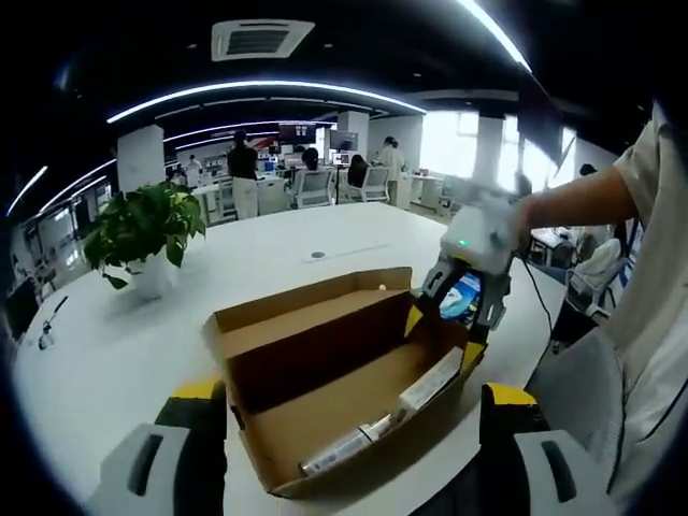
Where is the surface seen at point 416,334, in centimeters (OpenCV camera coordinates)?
(10.2, 9.0, 35.9)

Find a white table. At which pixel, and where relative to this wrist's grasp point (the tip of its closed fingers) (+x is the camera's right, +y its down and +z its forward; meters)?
[280, 237], offset (-0.269, -0.208, 0.659)

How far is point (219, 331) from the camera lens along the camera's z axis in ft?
1.056

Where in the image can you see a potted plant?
[145, 231]

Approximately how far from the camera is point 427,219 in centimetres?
107.7

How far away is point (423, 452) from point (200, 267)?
0.706 meters

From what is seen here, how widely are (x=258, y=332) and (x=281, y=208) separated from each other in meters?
2.966

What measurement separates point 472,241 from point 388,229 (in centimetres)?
71.8

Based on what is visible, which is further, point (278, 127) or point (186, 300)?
point (278, 127)

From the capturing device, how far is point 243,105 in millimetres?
3631

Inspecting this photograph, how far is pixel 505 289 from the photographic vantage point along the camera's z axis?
0.215 metres

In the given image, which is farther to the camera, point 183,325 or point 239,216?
point 239,216

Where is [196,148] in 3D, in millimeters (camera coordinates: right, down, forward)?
(-4428, -3673, 4363)

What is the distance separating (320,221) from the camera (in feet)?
3.107

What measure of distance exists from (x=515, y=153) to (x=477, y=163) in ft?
2.918

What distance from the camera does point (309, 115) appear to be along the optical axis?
511.5 centimetres

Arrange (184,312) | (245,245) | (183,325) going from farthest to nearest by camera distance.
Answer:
1. (245,245)
2. (184,312)
3. (183,325)

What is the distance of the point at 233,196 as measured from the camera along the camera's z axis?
2408mm

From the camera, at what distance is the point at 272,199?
2.795m
